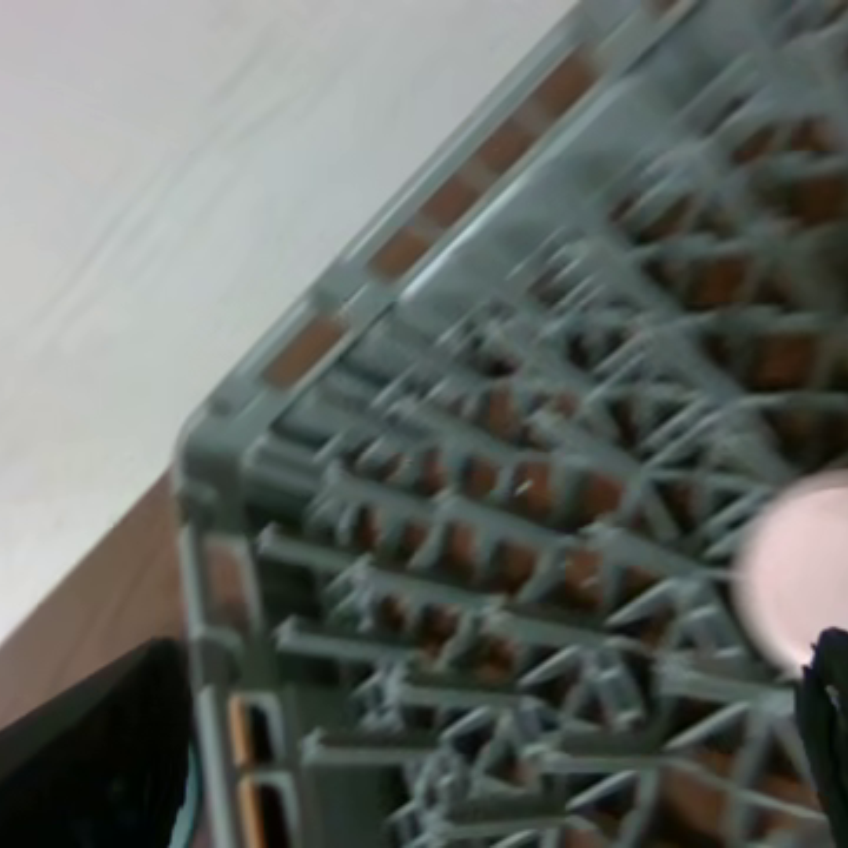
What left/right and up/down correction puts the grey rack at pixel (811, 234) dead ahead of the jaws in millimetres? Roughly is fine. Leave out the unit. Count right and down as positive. [143, -6]
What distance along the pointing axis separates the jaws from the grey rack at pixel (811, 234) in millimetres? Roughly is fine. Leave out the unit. 269
